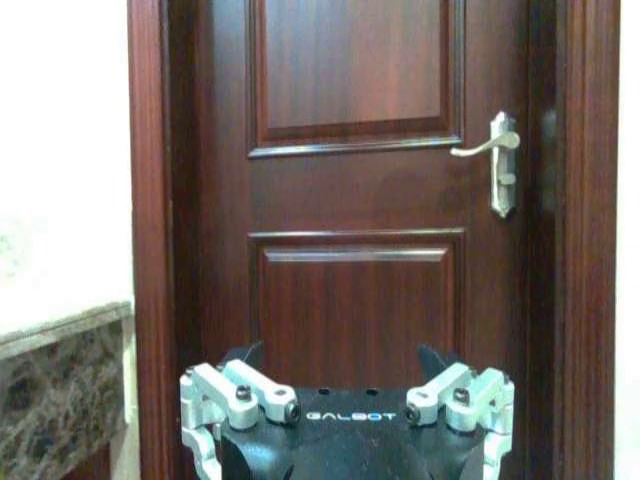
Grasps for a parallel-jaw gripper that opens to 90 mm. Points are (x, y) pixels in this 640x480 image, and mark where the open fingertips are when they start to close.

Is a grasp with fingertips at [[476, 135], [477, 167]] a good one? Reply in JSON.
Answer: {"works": true}

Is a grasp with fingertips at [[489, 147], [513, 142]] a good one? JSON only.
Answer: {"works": false, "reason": "finger_hits_object"}

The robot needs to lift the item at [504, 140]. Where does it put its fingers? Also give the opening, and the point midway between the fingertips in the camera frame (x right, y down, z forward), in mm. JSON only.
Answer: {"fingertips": [[480, 138], [481, 162]], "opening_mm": 34, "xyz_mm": [293, -134, 608]}

